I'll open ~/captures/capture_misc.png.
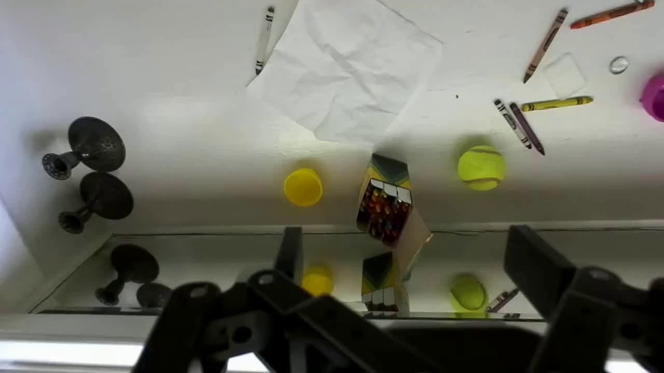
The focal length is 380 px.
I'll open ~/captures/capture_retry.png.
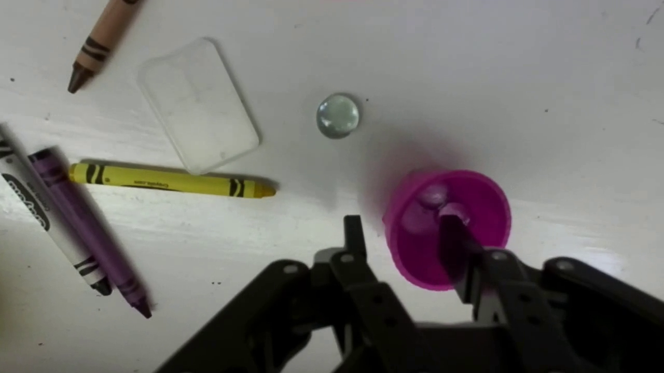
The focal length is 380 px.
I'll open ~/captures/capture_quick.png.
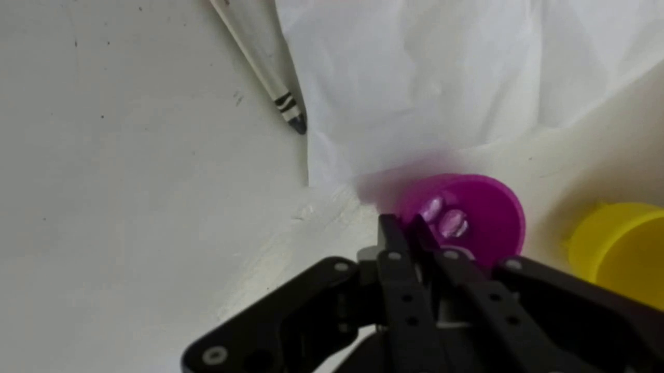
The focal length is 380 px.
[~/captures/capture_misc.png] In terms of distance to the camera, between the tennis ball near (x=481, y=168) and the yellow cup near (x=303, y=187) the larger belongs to the yellow cup.
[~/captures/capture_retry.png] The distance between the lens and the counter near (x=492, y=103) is 20.0cm.
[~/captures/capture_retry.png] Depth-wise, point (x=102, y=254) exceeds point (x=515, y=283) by 7.7cm.
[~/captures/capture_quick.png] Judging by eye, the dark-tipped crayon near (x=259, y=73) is 16.9cm from the camera.
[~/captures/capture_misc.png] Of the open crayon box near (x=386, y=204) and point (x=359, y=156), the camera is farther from point (x=359, y=156).
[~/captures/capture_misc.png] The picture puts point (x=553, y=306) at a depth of 12.9cm.
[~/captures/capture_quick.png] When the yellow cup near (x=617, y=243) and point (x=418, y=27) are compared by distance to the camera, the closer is point (x=418, y=27).
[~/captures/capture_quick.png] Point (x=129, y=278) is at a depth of 20.5cm.
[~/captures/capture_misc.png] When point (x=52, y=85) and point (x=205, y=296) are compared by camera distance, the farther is point (x=52, y=85).
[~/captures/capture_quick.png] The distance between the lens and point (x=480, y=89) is 17.7cm.
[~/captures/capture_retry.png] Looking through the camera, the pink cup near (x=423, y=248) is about 20.5cm away.
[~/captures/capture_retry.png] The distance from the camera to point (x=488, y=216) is 19.3cm.
